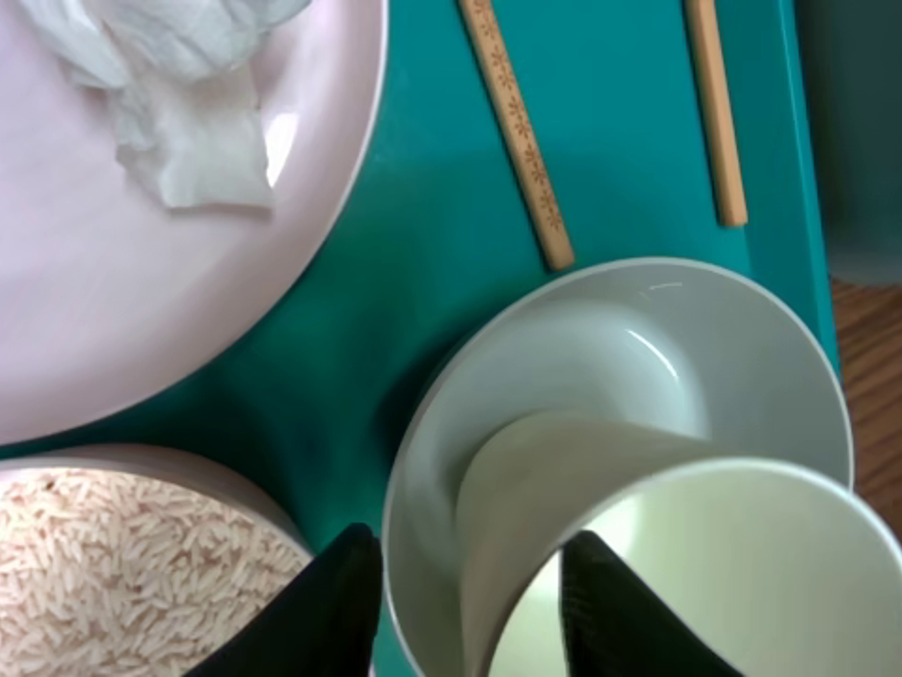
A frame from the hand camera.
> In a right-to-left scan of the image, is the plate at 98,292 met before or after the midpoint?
After
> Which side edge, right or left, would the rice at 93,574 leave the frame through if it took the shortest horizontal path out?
Left
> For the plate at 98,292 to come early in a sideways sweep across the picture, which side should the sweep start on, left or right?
Left
